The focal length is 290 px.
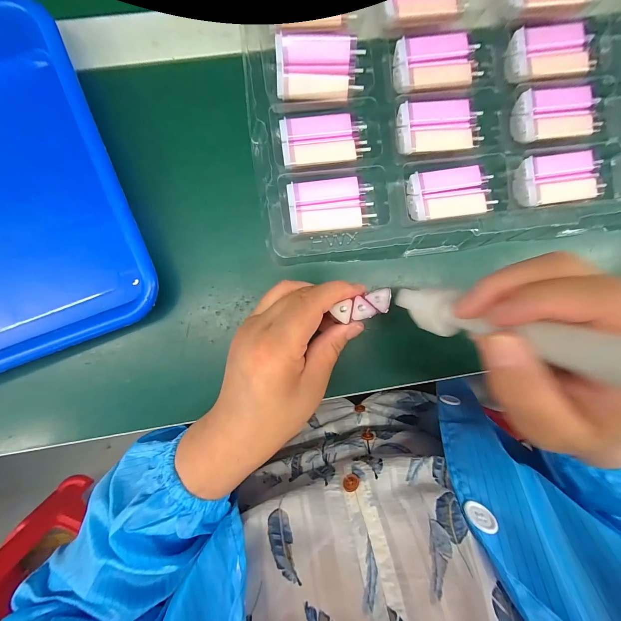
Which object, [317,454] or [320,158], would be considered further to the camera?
[317,454]

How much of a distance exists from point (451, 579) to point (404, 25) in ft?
1.254

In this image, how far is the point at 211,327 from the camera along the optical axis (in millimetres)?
244

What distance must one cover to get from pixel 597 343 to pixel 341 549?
0.187 meters

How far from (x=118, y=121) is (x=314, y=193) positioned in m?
0.156

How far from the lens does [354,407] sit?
337mm

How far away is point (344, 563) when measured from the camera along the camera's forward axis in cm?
18.5

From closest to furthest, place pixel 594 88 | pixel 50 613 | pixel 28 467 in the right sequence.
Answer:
pixel 50 613 < pixel 594 88 < pixel 28 467

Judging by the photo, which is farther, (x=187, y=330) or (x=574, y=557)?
(x=187, y=330)

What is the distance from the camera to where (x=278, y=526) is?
0.654 feet

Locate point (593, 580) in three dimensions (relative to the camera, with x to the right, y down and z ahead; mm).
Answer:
(151, 145, 155)

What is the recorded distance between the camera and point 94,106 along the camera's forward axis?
212mm

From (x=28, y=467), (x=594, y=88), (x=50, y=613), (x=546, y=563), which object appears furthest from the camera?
(x=28, y=467)

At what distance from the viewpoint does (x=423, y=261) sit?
0.822ft

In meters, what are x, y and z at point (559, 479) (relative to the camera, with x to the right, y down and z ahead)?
(0.193, 0.131, 0.225)

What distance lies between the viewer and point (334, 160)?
23.0cm

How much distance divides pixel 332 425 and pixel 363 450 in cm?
6.0

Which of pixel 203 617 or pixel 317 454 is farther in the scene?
pixel 317 454

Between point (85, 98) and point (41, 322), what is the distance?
17.2 centimetres

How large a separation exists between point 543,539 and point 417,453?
0.104 m

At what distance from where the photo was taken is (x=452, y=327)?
6.77 inches

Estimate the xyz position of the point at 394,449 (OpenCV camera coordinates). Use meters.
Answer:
(0.078, 0.128, 0.267)

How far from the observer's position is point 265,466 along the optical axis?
27.4 cm
